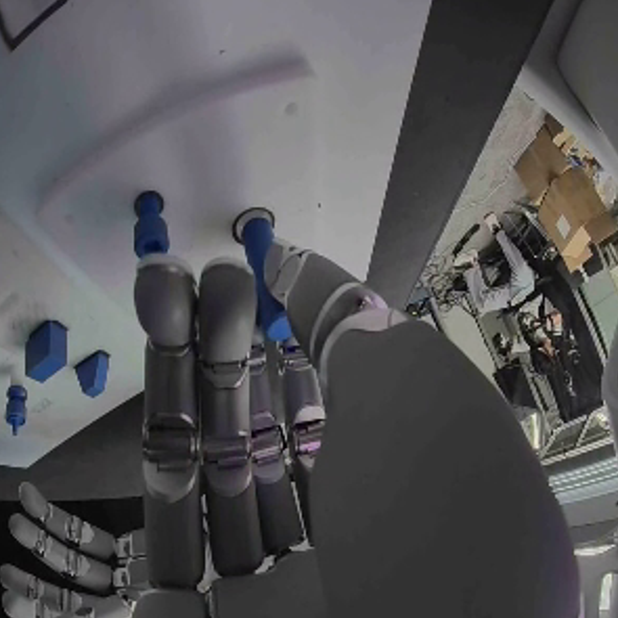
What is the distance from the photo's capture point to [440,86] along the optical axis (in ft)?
0.415

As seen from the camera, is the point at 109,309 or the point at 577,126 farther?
the point at 577,126

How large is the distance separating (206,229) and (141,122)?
53mm

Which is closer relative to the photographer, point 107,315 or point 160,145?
point 160,145

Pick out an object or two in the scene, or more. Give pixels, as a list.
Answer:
- slim blue peg (258, 273)

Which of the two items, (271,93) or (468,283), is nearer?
(271,93)

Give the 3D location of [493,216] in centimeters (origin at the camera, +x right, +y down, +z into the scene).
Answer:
(150.0, -68.9, 202.3)

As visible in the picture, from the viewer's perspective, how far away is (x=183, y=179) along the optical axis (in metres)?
0.107

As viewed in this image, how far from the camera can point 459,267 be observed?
236.4cm

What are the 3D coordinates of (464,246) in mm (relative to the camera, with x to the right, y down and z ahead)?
(1307, -482, 2193)

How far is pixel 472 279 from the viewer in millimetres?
2268

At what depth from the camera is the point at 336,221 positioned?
176mm

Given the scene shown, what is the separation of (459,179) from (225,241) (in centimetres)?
17.5

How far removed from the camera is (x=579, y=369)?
1.761 m

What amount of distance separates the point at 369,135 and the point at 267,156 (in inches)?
2.12

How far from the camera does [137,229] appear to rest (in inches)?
3.80

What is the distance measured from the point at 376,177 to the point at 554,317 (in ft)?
9.267

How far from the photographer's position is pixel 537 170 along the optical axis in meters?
1.466
